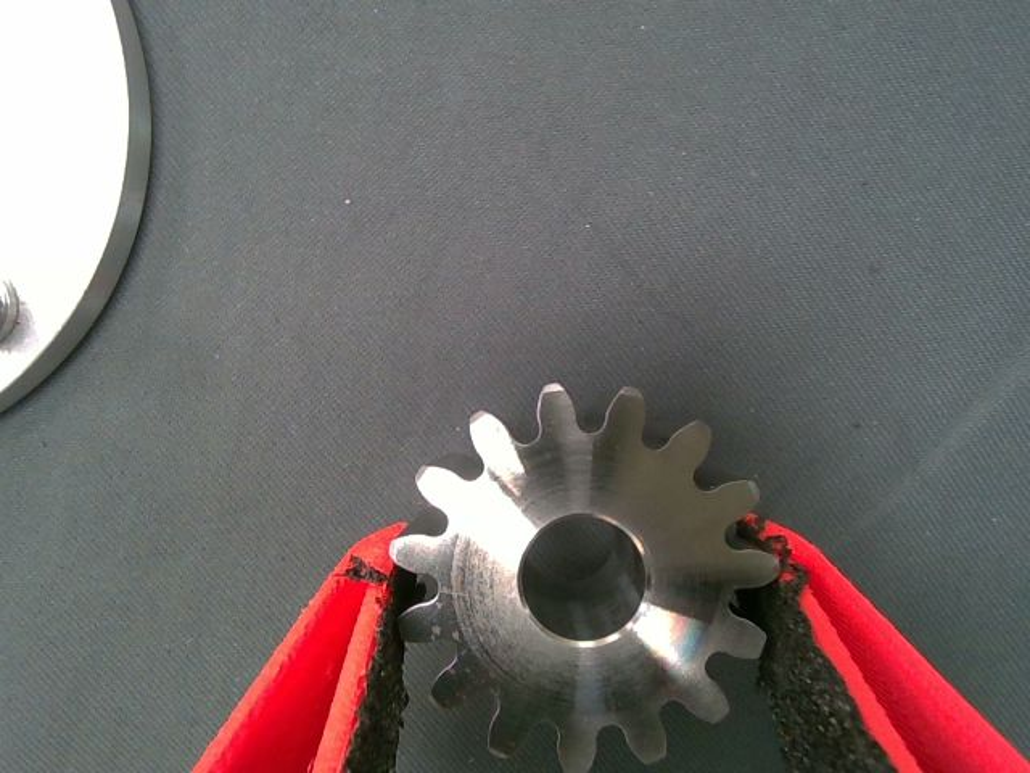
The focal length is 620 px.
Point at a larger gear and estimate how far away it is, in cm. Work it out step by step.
Pixel: (588, 643)
Endpoints: (559, 387), (607, 725)
Size in pixels = sqrt((607 - 559)^2 + (725 - 387)^2) = 341 px
True size: about 4.3 cm
Depth = focal length * true size / size in pixels = 620 * 4.3 / 341 = 7.8 cm
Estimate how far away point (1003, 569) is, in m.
0.127
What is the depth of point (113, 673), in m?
0.128
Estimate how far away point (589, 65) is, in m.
0.123
